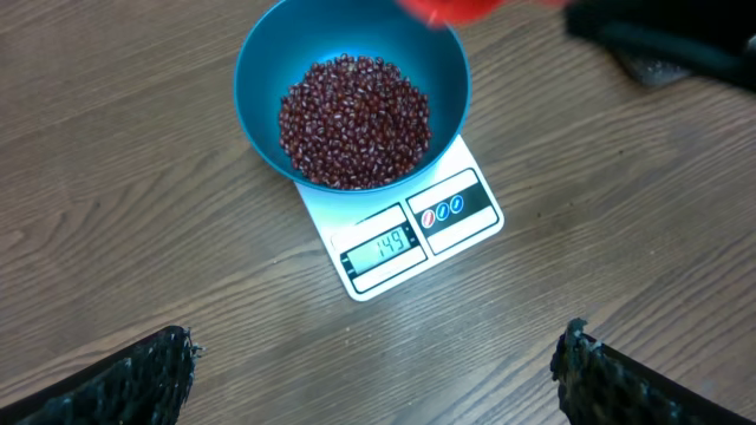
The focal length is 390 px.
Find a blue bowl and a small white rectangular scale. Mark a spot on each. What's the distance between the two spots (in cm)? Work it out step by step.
Blue bowl: pixel (308, 30), depth ~ 31.5 cm
Small white rectangular scale: pixel (395, 229), depth ~ 33.4 cm
Gap in the image plane ~ 18.0 cm
Depth gap = 33.4 - 31.5 = 1.9 cm
Total distance = sqrt(gap in the image plane**2 + depth gap**2) = sqrt(18.0**2 + 1.9**2) = 18.1 cm
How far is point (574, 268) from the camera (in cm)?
34.8
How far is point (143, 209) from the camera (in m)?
0.353
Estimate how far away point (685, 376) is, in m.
0.330
